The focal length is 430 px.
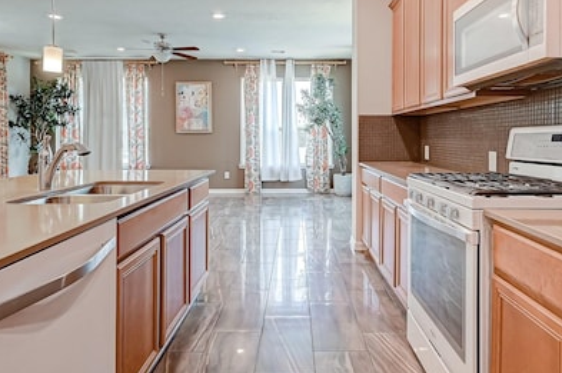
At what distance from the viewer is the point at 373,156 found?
4069 mm

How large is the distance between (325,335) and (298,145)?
5.95 meters

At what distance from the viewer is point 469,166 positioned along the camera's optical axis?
294cm

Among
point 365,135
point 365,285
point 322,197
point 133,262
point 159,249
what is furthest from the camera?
point 322,197

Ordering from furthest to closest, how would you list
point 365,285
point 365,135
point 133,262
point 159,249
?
point 365,135 → point 365,285 → point 159,249 → point 133,262

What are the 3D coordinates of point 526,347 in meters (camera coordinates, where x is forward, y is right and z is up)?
(1.26, 0.70, -0.45)

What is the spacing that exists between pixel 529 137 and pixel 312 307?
1677 millimetres

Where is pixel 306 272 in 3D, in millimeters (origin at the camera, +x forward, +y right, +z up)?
(3646, 217, -698)

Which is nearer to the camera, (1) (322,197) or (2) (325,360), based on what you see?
(2) (325,360)

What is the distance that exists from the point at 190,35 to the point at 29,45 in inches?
117

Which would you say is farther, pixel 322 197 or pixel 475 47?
pixel 322 197

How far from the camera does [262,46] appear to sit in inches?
272

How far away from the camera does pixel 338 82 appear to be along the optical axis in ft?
26.6

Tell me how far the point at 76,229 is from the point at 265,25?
16.2ft

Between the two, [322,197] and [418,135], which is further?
[322,197]

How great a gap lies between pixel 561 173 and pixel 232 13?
168 inches

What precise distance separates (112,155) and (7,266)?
785cm

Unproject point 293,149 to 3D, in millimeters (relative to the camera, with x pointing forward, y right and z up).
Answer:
(8199, 253, 737)

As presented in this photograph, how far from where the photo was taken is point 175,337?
252 cm

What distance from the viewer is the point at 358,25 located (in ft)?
12.9

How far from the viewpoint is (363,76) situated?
13.0 feet

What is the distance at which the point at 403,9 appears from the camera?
338 cm

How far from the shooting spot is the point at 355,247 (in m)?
4.22
